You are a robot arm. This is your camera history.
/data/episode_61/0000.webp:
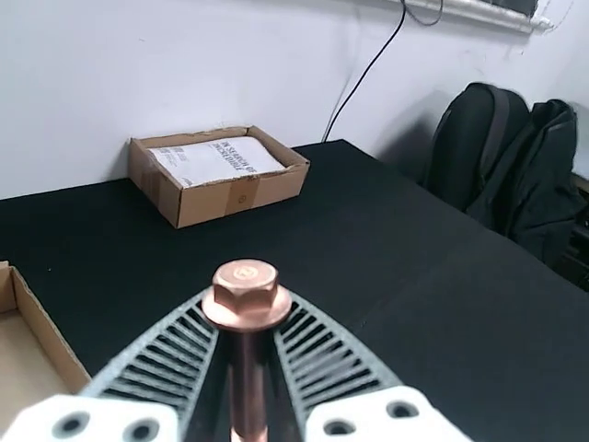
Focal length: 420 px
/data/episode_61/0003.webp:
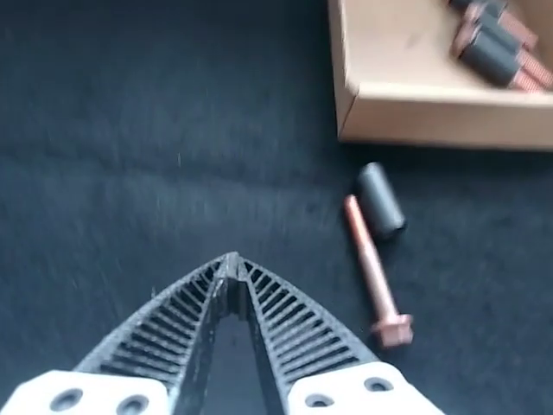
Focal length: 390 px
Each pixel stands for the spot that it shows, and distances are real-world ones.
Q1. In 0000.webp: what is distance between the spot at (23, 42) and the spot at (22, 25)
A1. 1.5 centimetres

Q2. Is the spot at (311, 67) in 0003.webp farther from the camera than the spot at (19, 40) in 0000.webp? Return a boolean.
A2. False

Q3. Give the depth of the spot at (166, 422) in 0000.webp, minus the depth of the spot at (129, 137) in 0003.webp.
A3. -18.2 centimetres

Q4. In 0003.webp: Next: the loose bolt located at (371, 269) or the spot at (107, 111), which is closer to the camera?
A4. The loose bolt located at (371, 269)

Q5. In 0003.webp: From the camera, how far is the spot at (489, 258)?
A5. 21.7 centimetres

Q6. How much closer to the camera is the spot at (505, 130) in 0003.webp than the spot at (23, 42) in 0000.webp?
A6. 13.5 centimetres

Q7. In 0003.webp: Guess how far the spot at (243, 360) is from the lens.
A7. 18.2 centimetres

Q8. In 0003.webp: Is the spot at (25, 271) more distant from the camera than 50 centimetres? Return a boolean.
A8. False

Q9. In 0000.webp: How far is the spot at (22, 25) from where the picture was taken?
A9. 36.6 centimetres

